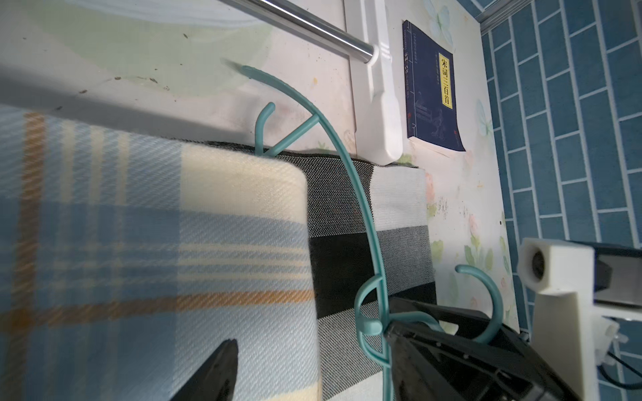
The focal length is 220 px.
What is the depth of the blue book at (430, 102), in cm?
35.7
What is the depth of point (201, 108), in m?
0.183
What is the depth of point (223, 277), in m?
0.128
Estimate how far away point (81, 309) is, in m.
0.103
